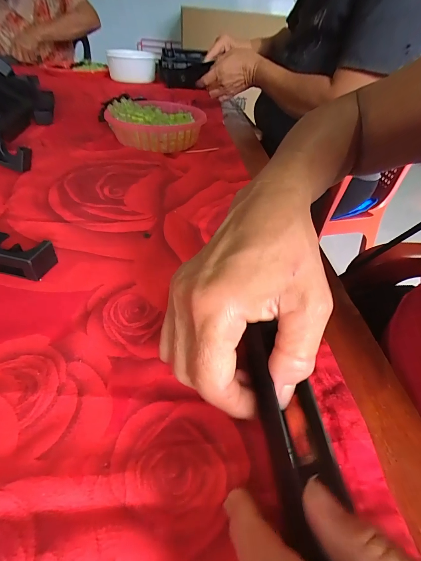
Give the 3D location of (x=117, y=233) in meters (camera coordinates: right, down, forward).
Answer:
(-0.101, -0.051, 0.321)

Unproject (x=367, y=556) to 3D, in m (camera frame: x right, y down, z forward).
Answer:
(0.053, 0.093, 0.101)

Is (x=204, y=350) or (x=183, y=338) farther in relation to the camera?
(x=183, y=338)

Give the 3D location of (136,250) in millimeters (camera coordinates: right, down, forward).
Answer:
(-74, -30, 297)

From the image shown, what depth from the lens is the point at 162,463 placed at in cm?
15.9

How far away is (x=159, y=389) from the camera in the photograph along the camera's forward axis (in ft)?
0.623

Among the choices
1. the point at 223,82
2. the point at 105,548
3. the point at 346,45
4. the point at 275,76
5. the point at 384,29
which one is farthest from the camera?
the point at 223,82

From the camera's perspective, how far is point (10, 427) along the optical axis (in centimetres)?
16.6

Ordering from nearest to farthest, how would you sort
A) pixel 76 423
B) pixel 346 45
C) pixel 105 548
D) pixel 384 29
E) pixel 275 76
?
pixel 105 548 → pixel 76 423 → pixel 384 29 → pixel 346 45 → pixel 275 76

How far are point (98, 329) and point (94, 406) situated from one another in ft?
0.193

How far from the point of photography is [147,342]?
0.216m

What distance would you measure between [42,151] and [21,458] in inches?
17.72

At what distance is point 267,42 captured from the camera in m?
0.726

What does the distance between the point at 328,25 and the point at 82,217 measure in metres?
0.561

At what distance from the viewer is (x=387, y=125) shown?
0.265 m

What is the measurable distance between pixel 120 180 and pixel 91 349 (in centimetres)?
28.0

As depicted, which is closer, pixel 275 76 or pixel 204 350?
pixel 204 350

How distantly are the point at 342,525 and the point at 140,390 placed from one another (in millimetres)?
124

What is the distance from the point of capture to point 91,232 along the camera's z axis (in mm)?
316

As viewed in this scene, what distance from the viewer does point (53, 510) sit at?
141 mm

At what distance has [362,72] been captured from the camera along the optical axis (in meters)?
0.475

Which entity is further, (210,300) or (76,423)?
(76,423)

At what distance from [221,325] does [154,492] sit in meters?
0.091
